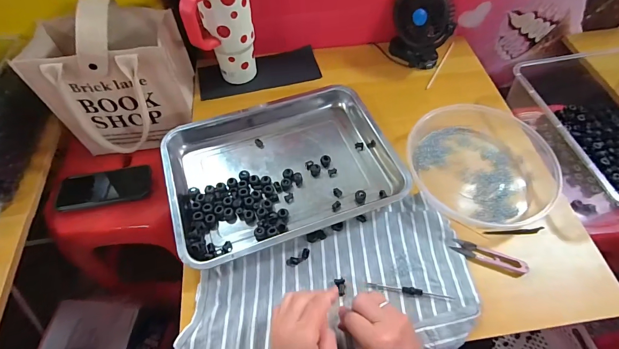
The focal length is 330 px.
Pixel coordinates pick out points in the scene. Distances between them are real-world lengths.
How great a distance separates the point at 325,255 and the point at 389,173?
0.167 meters

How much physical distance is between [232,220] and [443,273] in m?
0.315

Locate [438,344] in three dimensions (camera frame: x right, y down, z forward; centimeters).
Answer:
(16.0, 21.1, 41.3)

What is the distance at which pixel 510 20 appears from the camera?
74.7 centimetres

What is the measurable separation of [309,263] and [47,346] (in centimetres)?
66.9

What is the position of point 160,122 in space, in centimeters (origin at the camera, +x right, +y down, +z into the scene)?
(-28.3, -9.9, 63.1)

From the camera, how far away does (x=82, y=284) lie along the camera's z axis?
88.2 cm

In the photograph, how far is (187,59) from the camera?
2.165 ft

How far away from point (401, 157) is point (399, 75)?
9.45 inches

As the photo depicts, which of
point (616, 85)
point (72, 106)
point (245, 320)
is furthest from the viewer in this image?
point (616, 85)

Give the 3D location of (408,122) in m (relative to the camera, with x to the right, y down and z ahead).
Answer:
(0.182, -0.096, 0.611)

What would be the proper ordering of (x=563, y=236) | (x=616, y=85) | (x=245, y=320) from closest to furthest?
(x=245, y=320), (x=563, y=236), (x=616, y=85)

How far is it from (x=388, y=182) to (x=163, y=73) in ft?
1.353

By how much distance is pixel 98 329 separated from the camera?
30.02 inches

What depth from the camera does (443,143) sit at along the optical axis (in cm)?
57.5

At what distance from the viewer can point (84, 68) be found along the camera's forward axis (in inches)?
20.54

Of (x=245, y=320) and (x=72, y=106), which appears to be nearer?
(x=245, y=320)

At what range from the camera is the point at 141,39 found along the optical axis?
2.041ft

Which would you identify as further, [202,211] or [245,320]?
[202,211]

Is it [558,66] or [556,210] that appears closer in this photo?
[556,210]

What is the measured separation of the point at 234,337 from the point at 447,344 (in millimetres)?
268

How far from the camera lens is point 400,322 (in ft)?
1.219

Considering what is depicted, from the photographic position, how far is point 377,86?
0.670m
